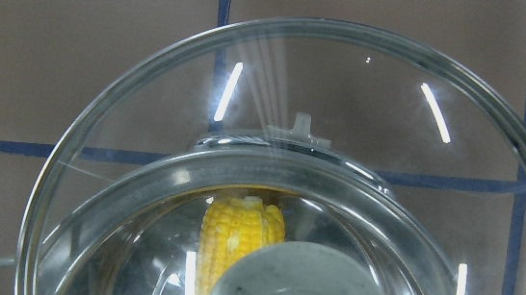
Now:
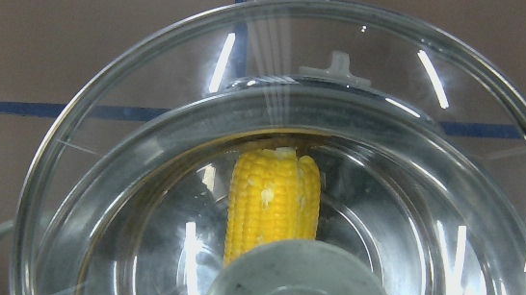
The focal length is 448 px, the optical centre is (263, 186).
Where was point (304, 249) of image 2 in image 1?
moved
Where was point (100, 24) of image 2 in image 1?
[89, 73]
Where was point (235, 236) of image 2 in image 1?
[202, 280]
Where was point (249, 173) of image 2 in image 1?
[217, 221]
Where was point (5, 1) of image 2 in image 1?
[1, 48]
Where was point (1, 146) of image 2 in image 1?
out of view
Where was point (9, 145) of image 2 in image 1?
out of view
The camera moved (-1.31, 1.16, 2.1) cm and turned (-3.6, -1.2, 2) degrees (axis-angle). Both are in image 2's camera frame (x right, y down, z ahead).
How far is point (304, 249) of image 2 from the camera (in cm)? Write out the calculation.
In image 1: it moved, so can't triangulate
Depth ≈ 16.2 cm
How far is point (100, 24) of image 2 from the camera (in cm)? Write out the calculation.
In image 1: (89, 73)
Lens distortion: small
With the camera's turn undone = (89, 73) rotated by (3.6, 1.2, -2) degrees = (92, 50)
Shift in y = 50 - 24 = 26 px
Pixels from centre = 50 - 186 = -136 px
Depth = (focal length * move down - pixels from centre * move ahead) / shift = (448 * 1.16 - (-136) * 2.1) / 26 = (519.68 - (-285.6)) / 26 = 805.28 / 26 = 31.0 cm
